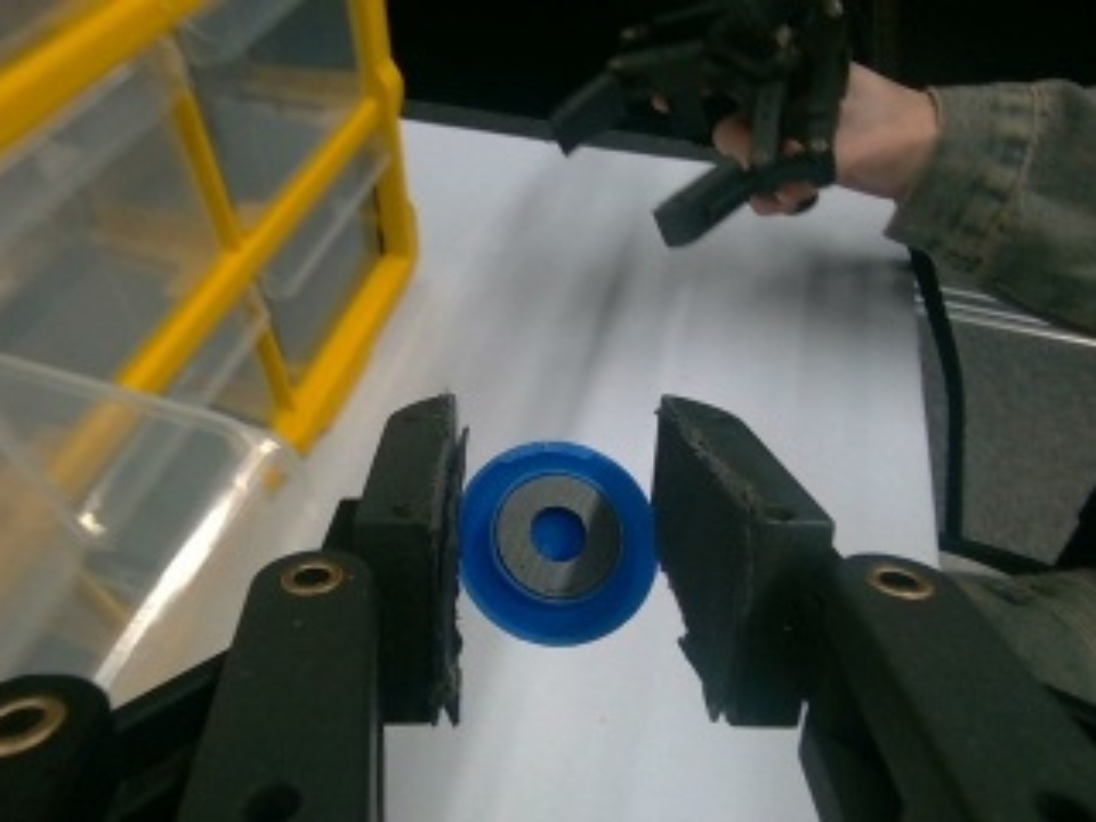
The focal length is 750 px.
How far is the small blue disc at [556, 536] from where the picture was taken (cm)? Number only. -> 8.8
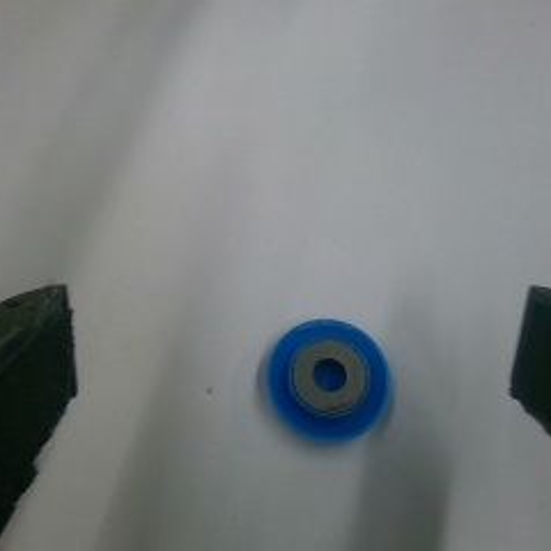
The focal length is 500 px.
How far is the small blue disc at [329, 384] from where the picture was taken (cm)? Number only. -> 12.0
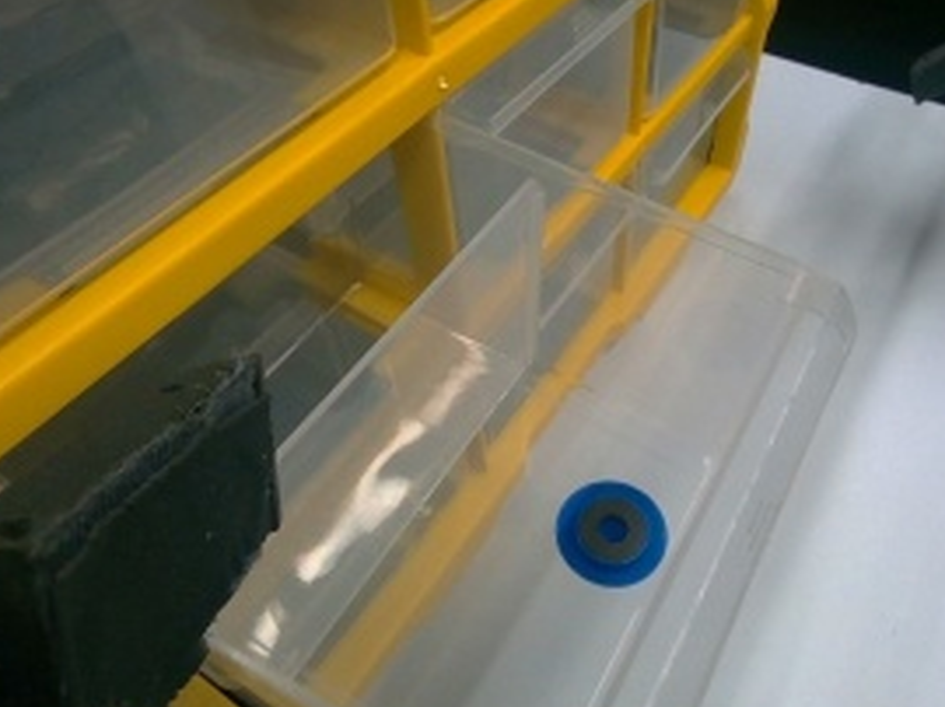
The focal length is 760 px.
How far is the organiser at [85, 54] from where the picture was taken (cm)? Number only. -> 11.3
